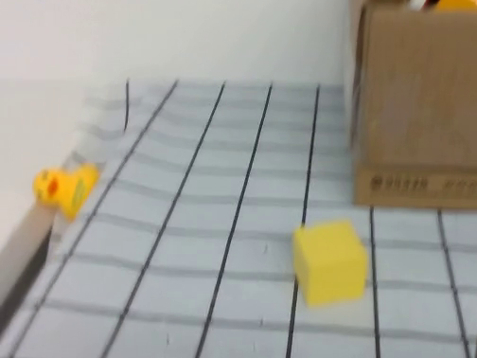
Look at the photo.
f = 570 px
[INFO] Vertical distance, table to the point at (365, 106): 90 mm
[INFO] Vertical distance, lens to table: 252 mm
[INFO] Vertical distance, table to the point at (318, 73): 16 mm
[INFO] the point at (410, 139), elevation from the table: 66 mm
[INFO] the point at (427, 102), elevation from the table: 95 mm
